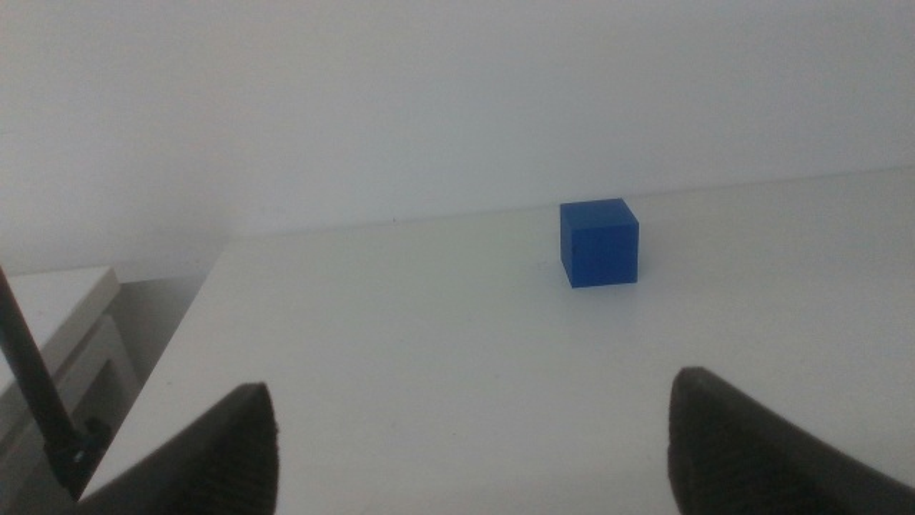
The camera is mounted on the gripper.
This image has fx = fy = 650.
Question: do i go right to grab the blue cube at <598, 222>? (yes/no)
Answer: Yes.

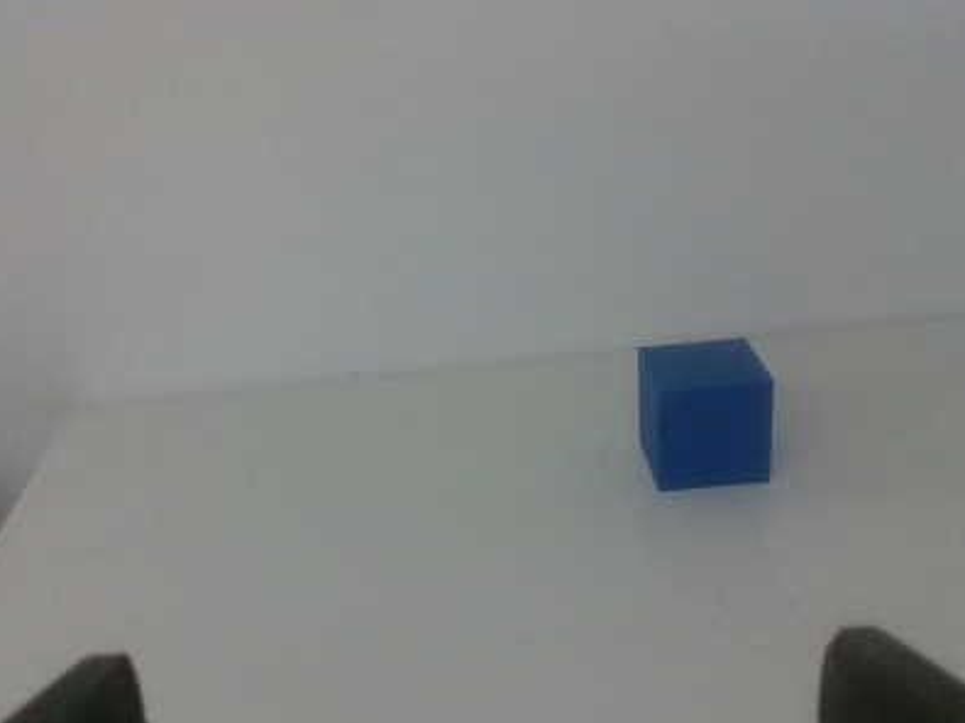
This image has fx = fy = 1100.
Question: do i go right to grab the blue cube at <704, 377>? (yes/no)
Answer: Yes.

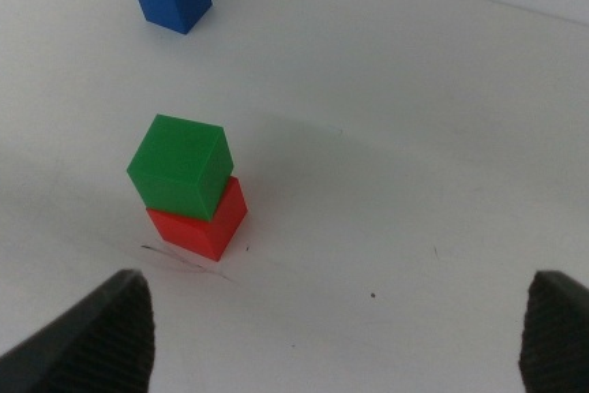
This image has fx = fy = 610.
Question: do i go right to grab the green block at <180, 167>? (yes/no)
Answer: No.

